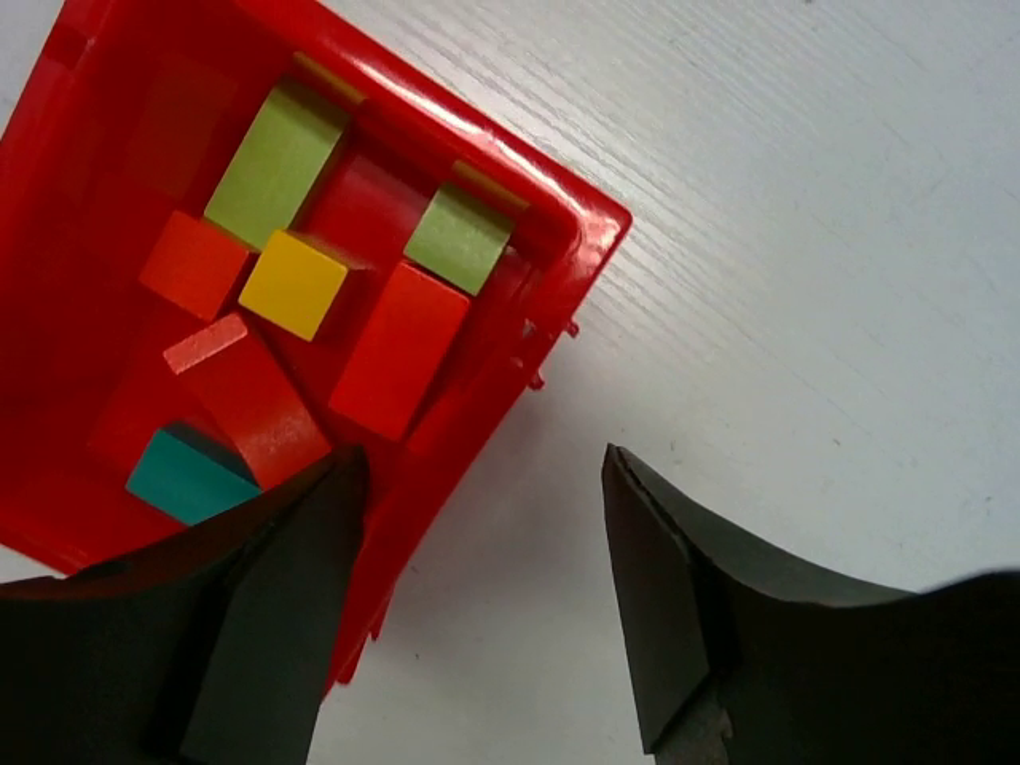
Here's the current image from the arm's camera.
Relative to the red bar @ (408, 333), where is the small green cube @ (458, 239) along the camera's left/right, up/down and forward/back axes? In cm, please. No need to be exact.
Right: 1 cm, up: 3 cm, back: 0 cm.

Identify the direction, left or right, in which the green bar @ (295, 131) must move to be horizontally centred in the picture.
Right.

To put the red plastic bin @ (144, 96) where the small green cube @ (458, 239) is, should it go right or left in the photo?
Right.

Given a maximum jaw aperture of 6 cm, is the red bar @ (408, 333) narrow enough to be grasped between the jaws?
Yes.

